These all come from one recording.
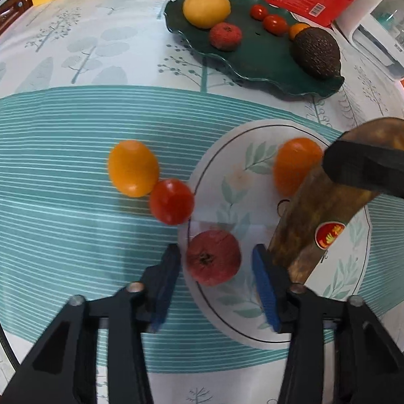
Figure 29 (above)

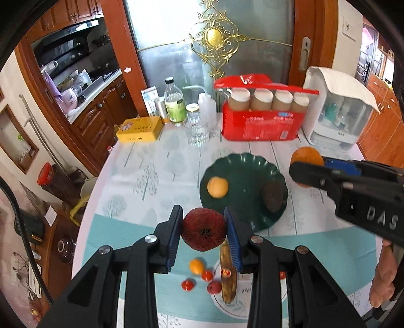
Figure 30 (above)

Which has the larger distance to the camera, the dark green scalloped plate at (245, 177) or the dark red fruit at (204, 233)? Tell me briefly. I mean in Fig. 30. That's the dark green scalloped plate.
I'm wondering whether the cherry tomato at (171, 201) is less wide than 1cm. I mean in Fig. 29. No
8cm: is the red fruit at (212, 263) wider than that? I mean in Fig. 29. No
